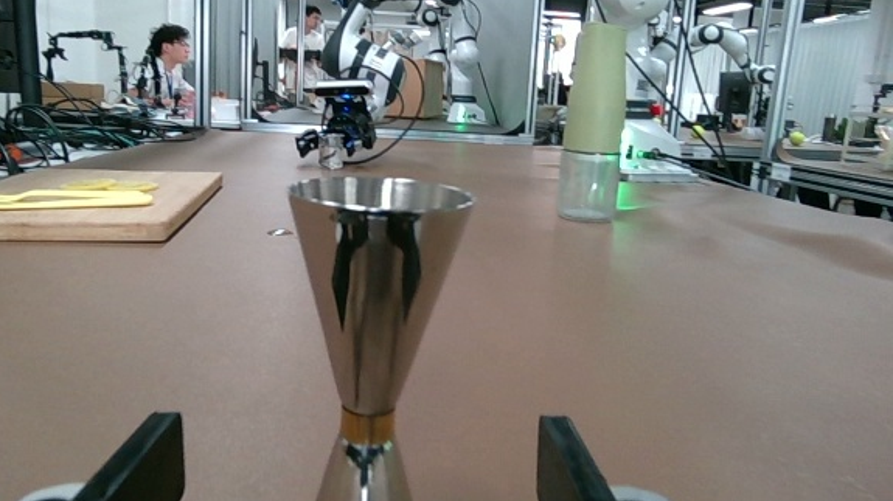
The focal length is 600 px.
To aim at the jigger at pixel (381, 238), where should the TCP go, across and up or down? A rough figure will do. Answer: 0.01 m to the right / 0.06 m up.
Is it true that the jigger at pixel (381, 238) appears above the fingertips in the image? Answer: Yes.
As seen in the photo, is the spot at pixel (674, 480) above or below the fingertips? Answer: Below.
